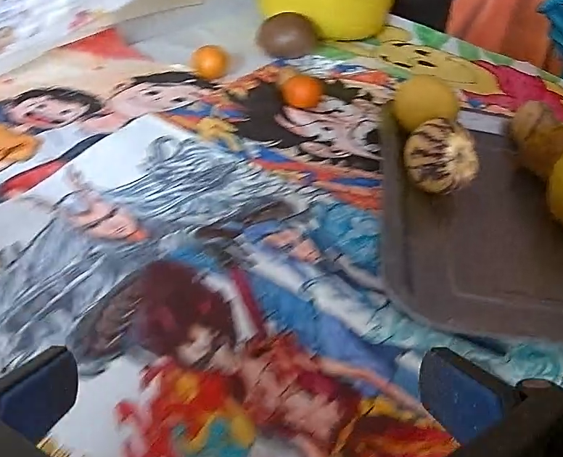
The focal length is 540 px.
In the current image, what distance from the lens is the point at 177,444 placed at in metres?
0.18

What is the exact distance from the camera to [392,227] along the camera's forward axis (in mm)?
307

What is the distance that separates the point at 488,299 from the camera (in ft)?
0.92

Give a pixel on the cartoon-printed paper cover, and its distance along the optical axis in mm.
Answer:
(128, 225), 288 mm

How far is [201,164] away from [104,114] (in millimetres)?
113

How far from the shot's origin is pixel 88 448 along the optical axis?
0.538 feet

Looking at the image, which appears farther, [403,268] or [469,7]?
[469,7]

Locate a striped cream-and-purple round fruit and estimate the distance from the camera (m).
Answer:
[440, 157], 0.340 m

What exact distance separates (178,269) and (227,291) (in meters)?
0.03

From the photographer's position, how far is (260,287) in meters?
0.25

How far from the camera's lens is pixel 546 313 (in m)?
0.27

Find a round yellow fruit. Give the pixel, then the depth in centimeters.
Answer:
[426, 102], 41.8 centimeters

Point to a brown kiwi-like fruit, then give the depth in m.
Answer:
[286, 33], 0.542 m

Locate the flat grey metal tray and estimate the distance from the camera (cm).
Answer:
(520, 276), 30.0 cm

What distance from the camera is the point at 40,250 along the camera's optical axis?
0.25m

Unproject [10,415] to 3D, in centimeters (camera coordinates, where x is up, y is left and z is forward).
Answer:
(-4.0, 5.7, 9.9)

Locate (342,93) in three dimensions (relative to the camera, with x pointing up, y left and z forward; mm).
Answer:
(129, -59, 502)

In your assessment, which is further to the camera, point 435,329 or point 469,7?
point 469,7

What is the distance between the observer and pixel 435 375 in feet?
0.43

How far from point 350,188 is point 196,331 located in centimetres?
17.5

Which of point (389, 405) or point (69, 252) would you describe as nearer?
point (389, 405)

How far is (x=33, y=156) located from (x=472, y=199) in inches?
12.15
